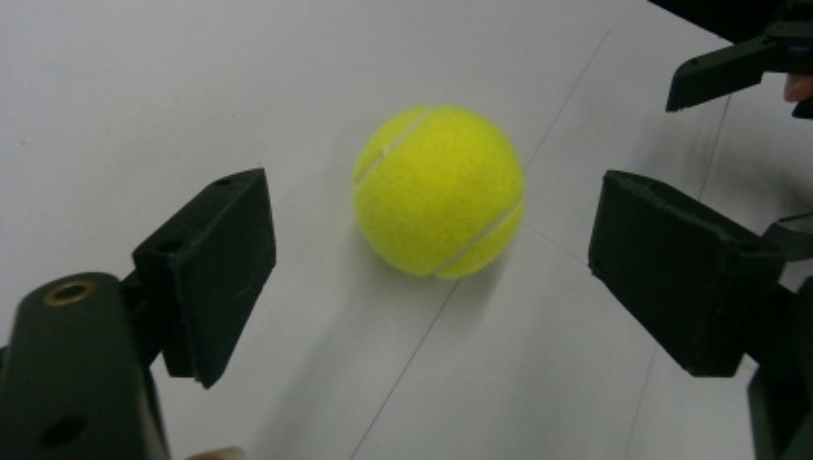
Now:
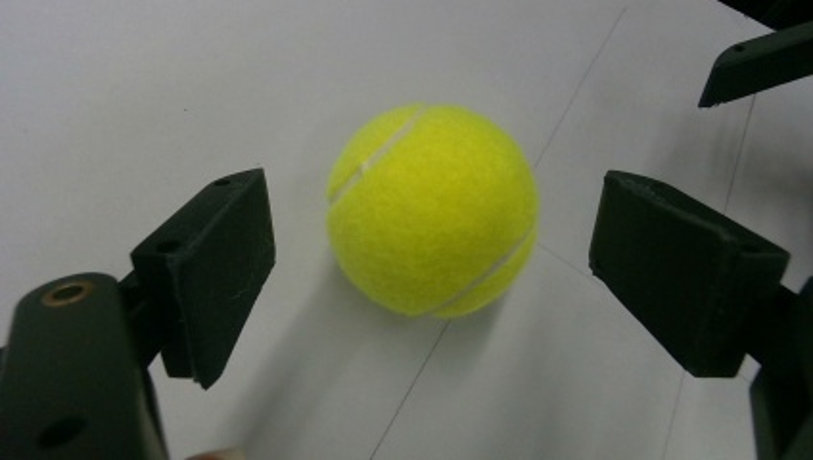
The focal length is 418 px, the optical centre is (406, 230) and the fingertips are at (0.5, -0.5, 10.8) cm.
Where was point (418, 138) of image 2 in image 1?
[427, 128]
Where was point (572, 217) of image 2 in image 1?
[561, 206]
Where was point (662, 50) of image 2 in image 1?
[643, 67]
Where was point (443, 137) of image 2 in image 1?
[447, 127]
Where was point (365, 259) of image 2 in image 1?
[386, 223]
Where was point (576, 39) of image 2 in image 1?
[565, 57]
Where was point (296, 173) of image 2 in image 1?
[323, 168]
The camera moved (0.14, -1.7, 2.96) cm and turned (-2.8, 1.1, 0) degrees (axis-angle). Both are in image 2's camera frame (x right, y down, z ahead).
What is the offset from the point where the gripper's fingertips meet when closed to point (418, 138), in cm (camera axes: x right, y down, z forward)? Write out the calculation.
Match in image 1: (427, 128)
Lens distortion: small
Without the rotation = (427, 128) rotated by (2.8, -1.1, 0) degrees = (419, 106)
Disparity in y = 106 - 138 = -32 px
Pixels from centre = 106 - 230 = -124 px
Depth = (focal length * move down - pixels from centre * move ahead) / disparity = (418 * (-1.7) - (-124) * 2.96) / (-32) = (-710.6 - (-367.04)) / (-32) = -343.56 / (-32) = 10.7 cm
Right of the camera = (x - centre x) * depth / focal length = (418 - 406) * 10.7 / 418 = 0.3 cm
Down from the camera = (y - centre y) * depth / focal length = (138 - 230) * 10.7 / 418 = -2.4 cm
Offset = (right, down, depth) - fingertips = (0.3, -2.4, 10.7) - (0.5, -0.5, 10.8) = (-0.2, -1.9, -0.1) cm
Between the fingers? no
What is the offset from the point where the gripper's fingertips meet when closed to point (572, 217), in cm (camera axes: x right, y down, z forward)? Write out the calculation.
Match in image 1: (561, 206)
Lens distortion: small
Without the rotation = (561, 206) rotated by (2.8, -1.1, 0) degrees = (553, 186)
Disparity in y = 186 - 217 = -31 px
Pixels from centre = 186 - 230 = -44 px
Depth = (focal length * move down - pixels from centre * move ahead) / disparity = (418 * (-1.7) - (-44) * 2.96) / (-31) = (-710.6 - (-130.24)) / (-31) = -580.36 / (-31) = 18.7 cm
Right of the camera = (x - centre x) * depth / focal length = (572 - 406) * 18.7 / 418 = 7.4 cm
Down from the camera = (y - centre y) * depth / focal length = (217 - 230) * 18.7 / 418 = -0.6 cm
Offset = (right, down, depth) - fingertips = (7.4, -0.6, 18.7) - (0.5, -0.5, 10.8) = (6.9, -0.1, 7.9) cm
Between the fingers? no
